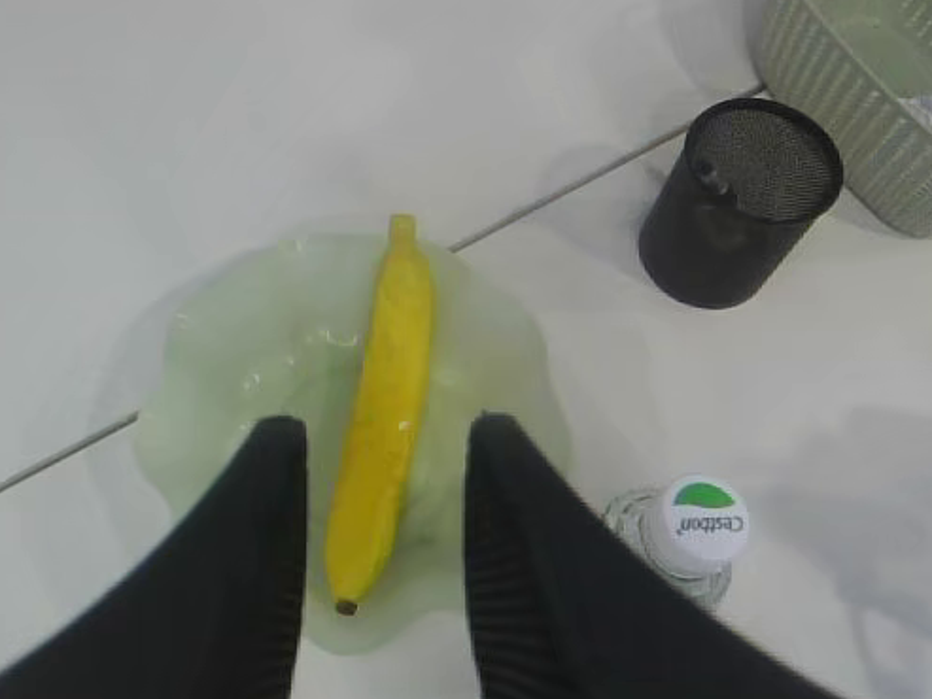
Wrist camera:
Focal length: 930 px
[request] How much farther forward along the approach axis is the yellow banana at (x=386, y=386) than the fingertips (millimetres)? Number only.
[reply] 338
